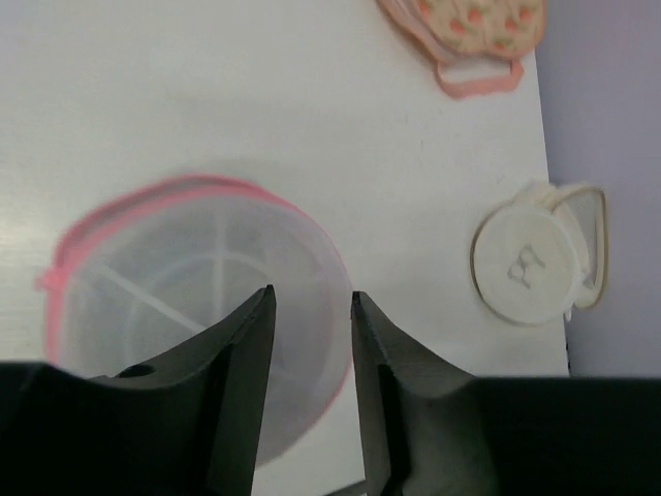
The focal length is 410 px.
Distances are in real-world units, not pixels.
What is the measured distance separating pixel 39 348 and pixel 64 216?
0.327 feet

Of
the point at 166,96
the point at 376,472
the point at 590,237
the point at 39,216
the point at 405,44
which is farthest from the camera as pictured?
the point at 590,237

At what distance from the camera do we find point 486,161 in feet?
1.843

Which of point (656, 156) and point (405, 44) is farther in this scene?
point (656, 156)

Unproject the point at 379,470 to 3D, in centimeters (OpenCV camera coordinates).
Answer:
(0.9, 4.1, 7.5)

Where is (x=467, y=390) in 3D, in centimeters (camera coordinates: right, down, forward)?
(1.3, 1.3, 3.8)

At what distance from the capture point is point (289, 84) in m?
0.416

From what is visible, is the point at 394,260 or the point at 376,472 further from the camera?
the point at 394,260

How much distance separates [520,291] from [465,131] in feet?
0.748

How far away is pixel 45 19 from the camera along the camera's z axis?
31.2 centimetres

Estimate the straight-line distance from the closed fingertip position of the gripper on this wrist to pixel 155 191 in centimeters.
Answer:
24.7

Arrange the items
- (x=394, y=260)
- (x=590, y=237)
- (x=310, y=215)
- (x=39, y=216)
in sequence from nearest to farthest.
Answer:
(x=39, y=216)
(x=310, y=215)
(x=394, y=260)
(x=590, y=237)

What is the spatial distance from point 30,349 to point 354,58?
0.418m

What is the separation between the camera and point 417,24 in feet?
1.536

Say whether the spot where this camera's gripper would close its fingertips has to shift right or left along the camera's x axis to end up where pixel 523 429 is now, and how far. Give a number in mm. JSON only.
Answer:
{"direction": "right", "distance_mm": 21}

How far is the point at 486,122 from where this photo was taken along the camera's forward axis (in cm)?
56.8

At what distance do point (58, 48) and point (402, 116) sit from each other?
0.349 meters

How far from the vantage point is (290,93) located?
41.5cm

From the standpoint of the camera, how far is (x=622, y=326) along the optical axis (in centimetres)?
60.3

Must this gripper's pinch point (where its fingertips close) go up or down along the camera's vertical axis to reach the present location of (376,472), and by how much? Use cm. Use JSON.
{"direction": "down", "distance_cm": 2.7}

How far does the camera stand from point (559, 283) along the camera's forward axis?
547 millimetres

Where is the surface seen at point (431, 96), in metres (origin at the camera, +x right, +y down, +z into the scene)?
(0.131, -0.198, 0.516)

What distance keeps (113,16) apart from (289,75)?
16.3cm

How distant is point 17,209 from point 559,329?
682mm

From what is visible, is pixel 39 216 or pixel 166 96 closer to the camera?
pixel 39 216

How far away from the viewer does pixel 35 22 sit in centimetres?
30.8

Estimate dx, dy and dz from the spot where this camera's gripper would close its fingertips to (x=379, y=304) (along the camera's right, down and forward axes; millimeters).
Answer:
(62, 42, 302)
